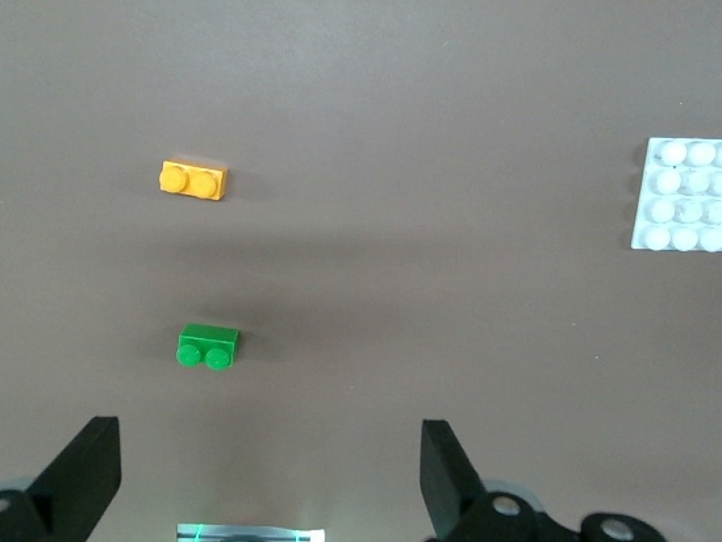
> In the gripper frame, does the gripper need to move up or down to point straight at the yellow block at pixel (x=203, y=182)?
up
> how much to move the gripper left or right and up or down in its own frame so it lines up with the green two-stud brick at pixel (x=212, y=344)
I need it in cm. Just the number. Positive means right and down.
(-9.5, 9.4)
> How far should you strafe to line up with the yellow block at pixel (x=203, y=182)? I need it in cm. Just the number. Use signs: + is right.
-9.7
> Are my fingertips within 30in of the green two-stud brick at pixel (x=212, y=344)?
yes
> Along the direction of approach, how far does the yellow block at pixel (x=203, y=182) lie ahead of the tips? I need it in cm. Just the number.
37.5
